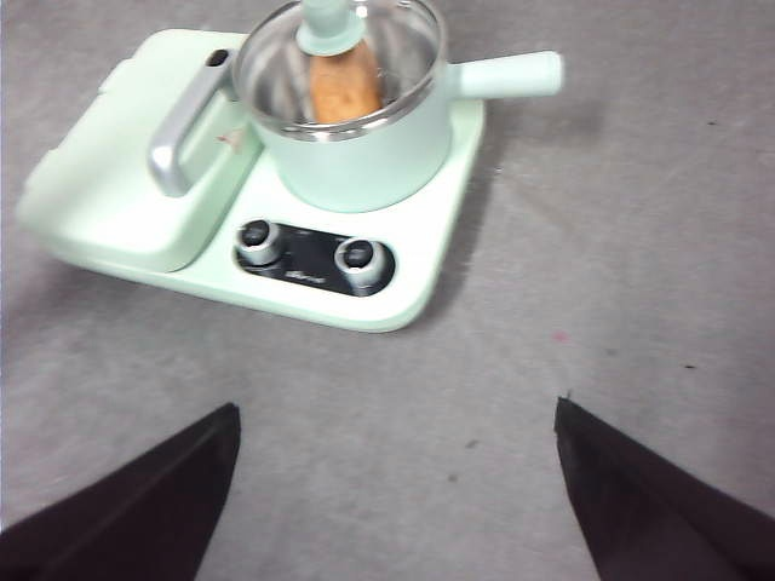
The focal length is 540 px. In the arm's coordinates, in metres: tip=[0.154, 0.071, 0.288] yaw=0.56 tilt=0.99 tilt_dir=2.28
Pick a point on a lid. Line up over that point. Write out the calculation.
Lid: at (317, 49)
Where the gripper would land: (489, 576)
Error right in the picture ≈ -0.077 m
Error up in the picture ≈ 0.303 m
Picture right, in the arm's axes = (cos(yaw), sin(yaw)) = (cos(0.56), sin(0.56)) = (0.847, 0.531)
Picture up, in the arm's axes = (-sin(yaw), cos(yaw)) = (-0.531, 0.847)
Move = error right · picture right + error up · picture up = -0.077 · (0.847, 0.531) + 0.303 · (-0.531, 0.847) = (-0.226, 0.216) m
Target = tip + move = (0.154, 0.071) + (-0.226, 0.216) = (-0.072, 0.287) m
Length of the move = √((-0.226)² + 0.216²) = 0.313 m
Already lined up (within 0.02 m)? 0.313 ≥ 0.02, so no
